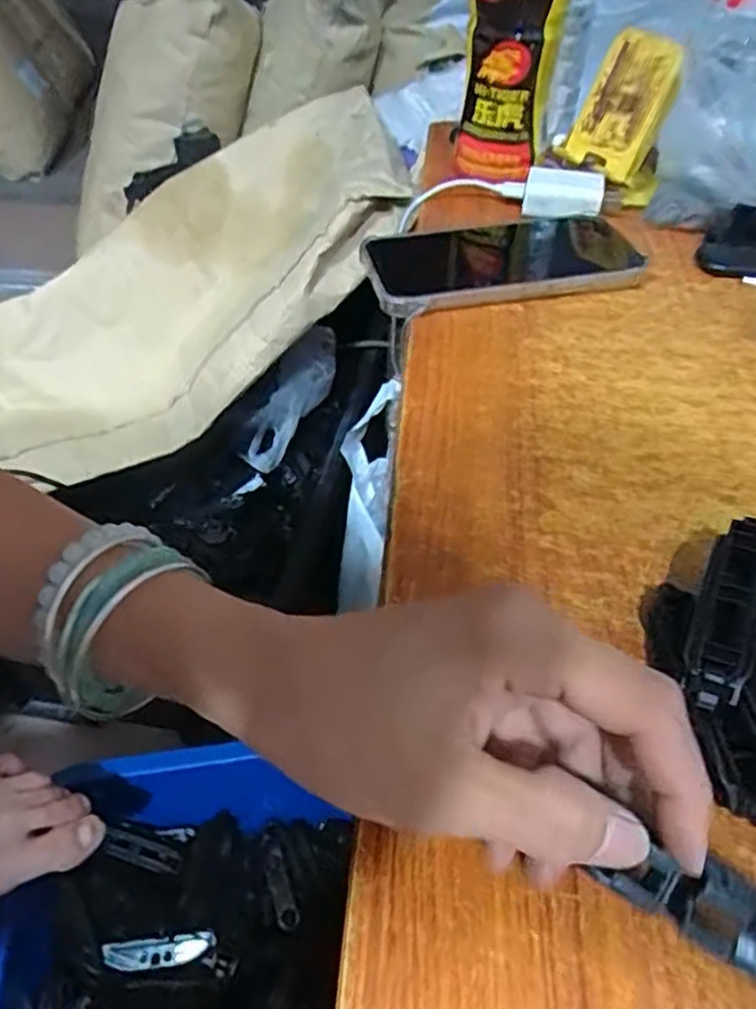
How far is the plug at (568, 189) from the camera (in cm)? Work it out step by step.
Edge pixels: (523, 191), (603, 197)
Real size ≈ 5.7 cm
Size in the image = √((603 − 523)² + (197 − 191)²) = 80 px
Focal length ≈ 710 px
Depth = focal length × real size / size in the image = 710 × 5.7 / 80 = 50.6 cm
